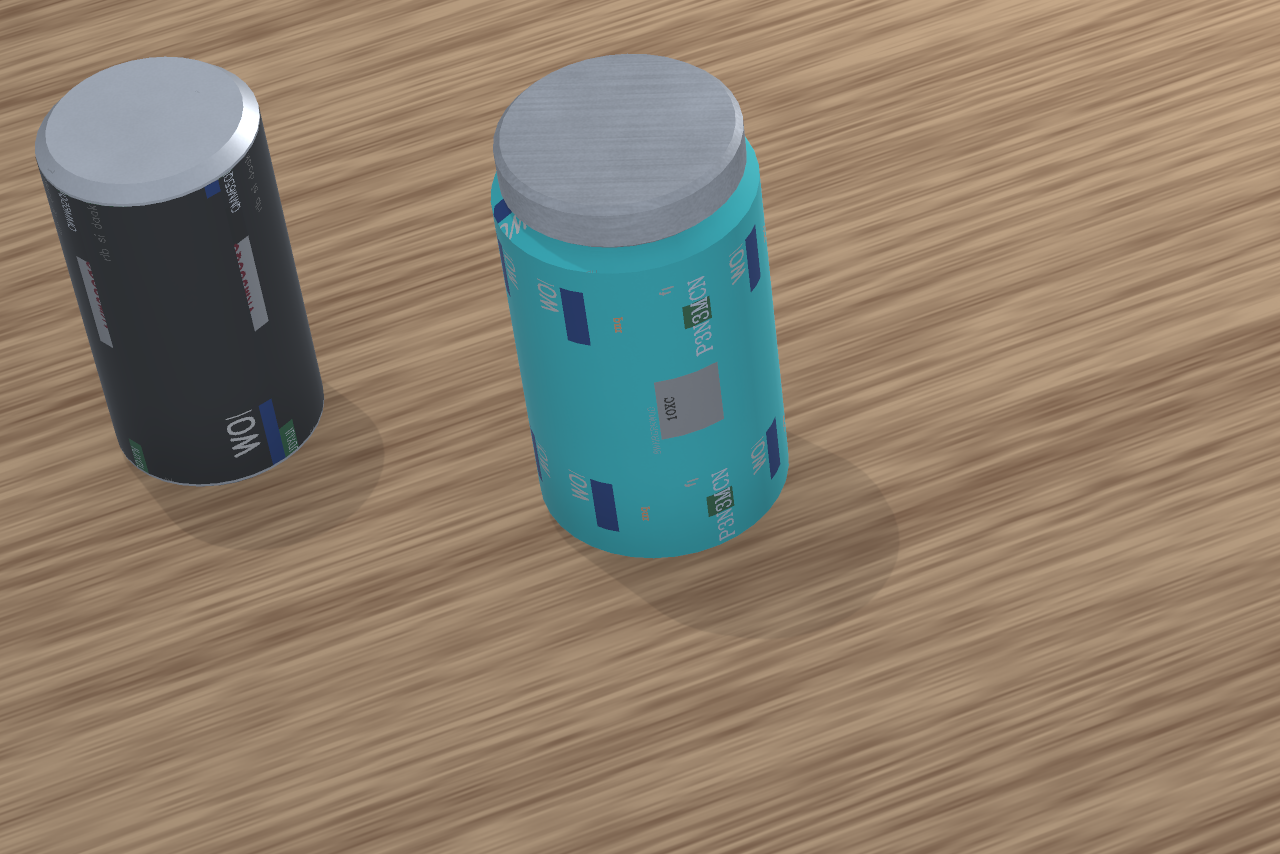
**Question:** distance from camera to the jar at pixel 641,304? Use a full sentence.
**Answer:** Measured from the camera, the jar at pixel 641,304 is 95.2cm away.

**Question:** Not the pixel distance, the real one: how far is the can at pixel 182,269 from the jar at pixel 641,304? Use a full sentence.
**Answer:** The estimated distance from the jar at pixel 641,304 to the can at pixel 182,269 is 14.4cm.

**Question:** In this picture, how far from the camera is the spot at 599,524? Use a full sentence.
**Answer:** The spot at 599,524 has a depth from the camera of 101.9cm.

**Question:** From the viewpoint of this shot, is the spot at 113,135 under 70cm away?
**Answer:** no

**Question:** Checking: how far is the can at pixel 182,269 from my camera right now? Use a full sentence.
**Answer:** The distance from the camera to the can at pixel 182,269 is 100.6cm.

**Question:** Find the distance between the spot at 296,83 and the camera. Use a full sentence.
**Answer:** The range from the camera to the spot at 296,83 is 121.3cm.

